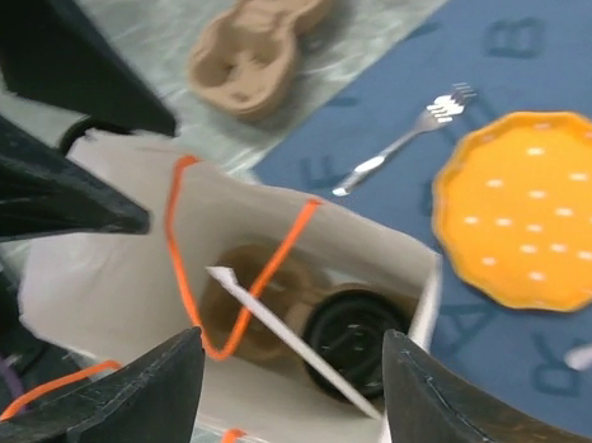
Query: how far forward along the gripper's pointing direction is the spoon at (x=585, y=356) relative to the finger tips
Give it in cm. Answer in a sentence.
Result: Measured along the approach axis, the fingertips are short of the spoon at (x=585, y=356) by 16.2 cm.
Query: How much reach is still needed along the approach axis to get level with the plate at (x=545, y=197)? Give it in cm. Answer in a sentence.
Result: Counting only the direction the gripper points, the plate at (x=545, y=197) is ahead of the jaw tips by 29.2 cm.
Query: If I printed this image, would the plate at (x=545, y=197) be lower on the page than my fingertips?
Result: No.
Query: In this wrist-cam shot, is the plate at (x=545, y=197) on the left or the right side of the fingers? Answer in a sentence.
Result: Measured against the claw, the plate at (x=545, y=197) lies right.
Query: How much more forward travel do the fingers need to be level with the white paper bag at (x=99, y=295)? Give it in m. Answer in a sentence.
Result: The along-axis distance from the fingertips to the white paper bag at (x=99, y=295) works out to 0.115 m.
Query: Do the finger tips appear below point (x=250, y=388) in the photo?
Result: No.
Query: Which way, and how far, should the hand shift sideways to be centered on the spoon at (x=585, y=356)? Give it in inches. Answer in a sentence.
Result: Compared with the fingertips, the spoon at (x=585, y=356) sits off to the side by 10.3 in right.
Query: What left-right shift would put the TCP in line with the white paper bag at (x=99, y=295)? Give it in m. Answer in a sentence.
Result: Centering the tool tip on the white paper bag at (x=99, y=295) calls for a sideways translation of 0.130 m left.
